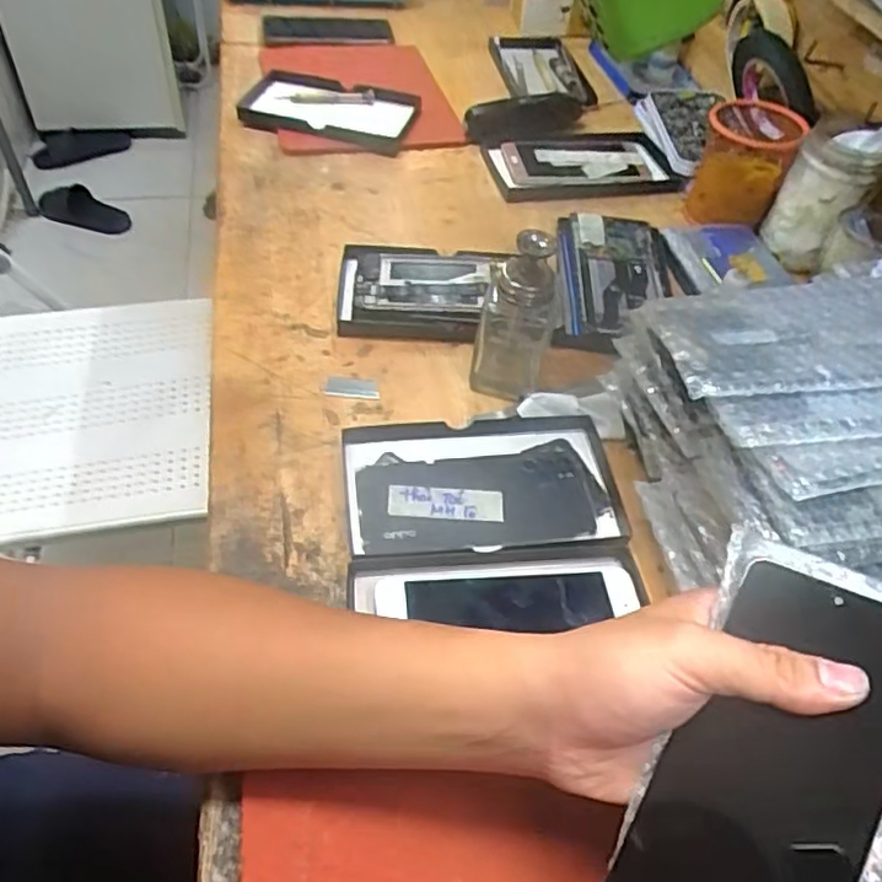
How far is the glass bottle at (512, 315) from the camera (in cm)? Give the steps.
Edges: (537, 229), (500, 398)
Actual size ≈ 12.4 cm
Apparent size = √((537 - 500)² + (398 - 229)²) = 173 px
Focal length ≈ 730 px
Depth = focal length × actual size / apparent size = 730 × 12.4 / 173 = 52.3 cm
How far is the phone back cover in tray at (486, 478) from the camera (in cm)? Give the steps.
Edges: (346, 494), (613, 478)
Actual size ≈ 18.0 cm
Apparent size = √((613 - 346)² + (494 - 478)²) = 267 px
Depth = focal length × actual size / apparent size = 730 × 18.0 / 267 = 49.2 cm
